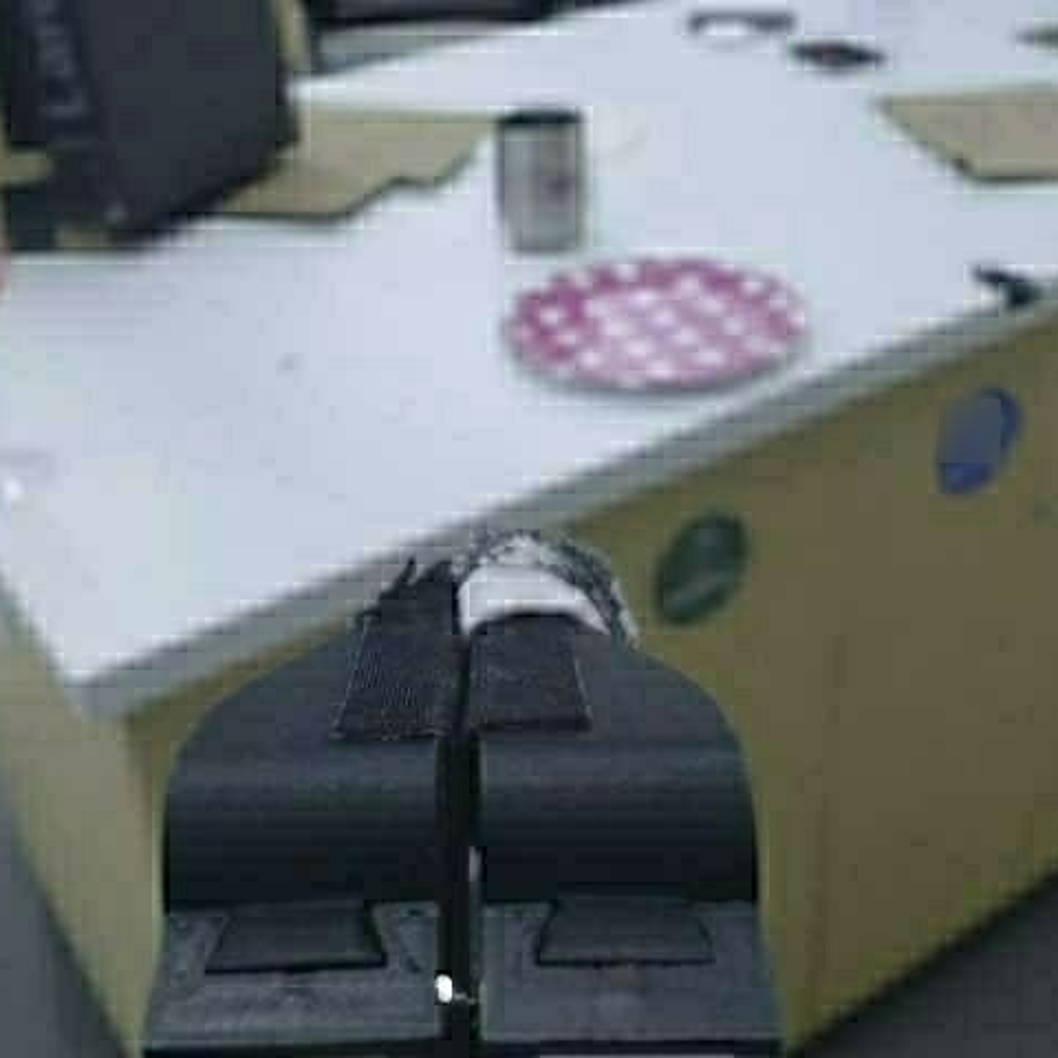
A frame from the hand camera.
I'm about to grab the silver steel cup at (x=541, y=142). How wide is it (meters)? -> Just about 0.07 m.
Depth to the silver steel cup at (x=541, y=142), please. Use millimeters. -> Roughly 1125 mm.
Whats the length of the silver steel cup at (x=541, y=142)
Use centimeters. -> About 12 cm, I think.
